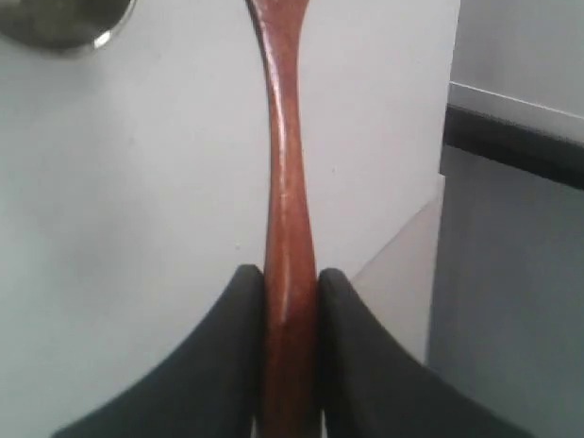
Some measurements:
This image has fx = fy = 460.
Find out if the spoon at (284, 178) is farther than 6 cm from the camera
yes
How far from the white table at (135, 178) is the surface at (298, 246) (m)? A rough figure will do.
0.23 m
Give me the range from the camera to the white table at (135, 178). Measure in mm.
308 mm
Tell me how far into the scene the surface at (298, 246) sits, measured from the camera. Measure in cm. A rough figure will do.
11 cm
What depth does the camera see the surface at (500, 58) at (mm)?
920 mm
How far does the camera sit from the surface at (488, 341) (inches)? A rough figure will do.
42 in
